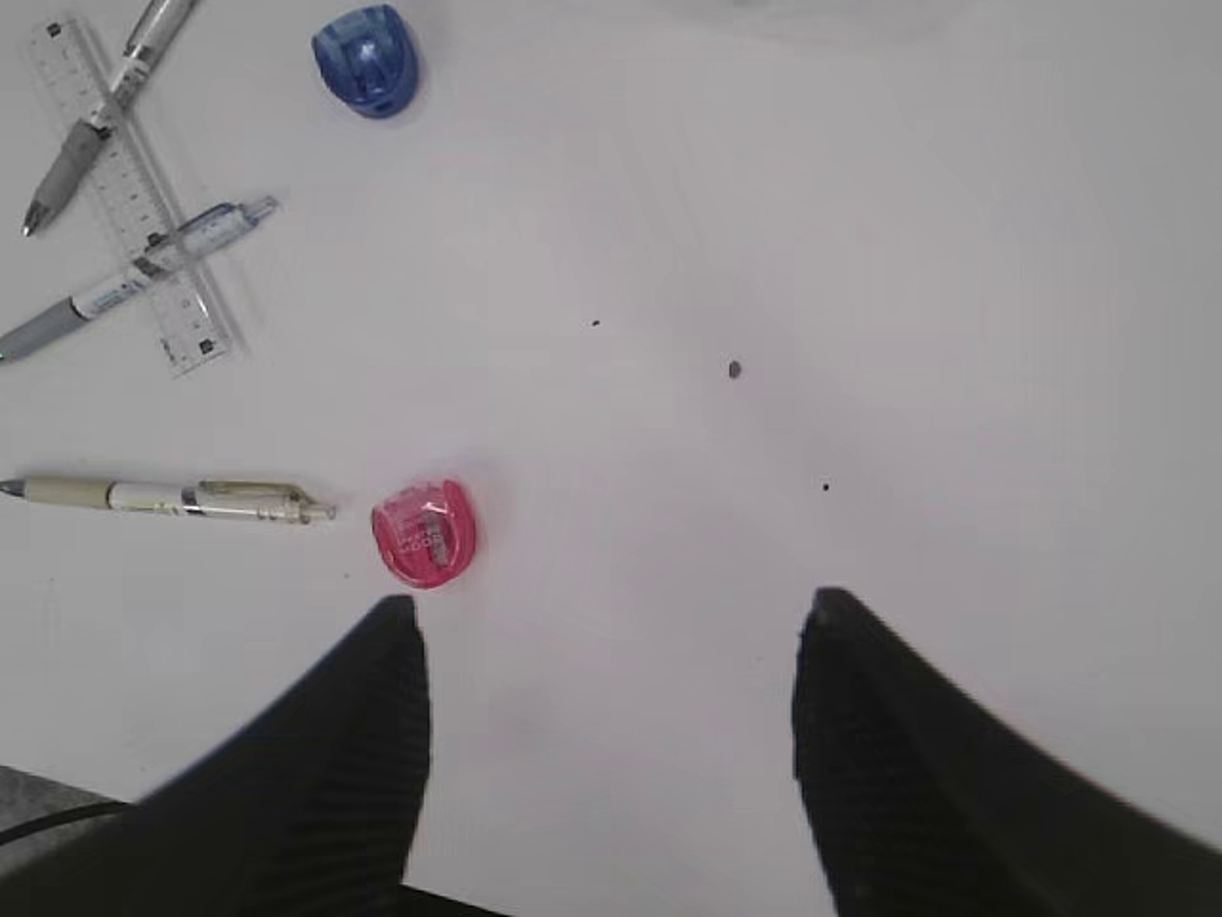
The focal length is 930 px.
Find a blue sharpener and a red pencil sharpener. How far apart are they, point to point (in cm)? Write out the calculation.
Blue sharpener: at (367, 58), depth ≈ 37.5 cm
Red pencil sharpener: at (426, 524), depth ≈ 37.1 cm
Gap in the image plane ≈ 18.7 cm
Depth gap = 37.5 − 37.1 = 0.4 cm
Distance = √(gap in the image plane² + depth gap²) = √(18.7² + 0.4²) = 18.7 cm
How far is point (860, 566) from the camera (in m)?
0.366
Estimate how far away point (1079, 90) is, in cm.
35.8
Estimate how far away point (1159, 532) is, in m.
0.352
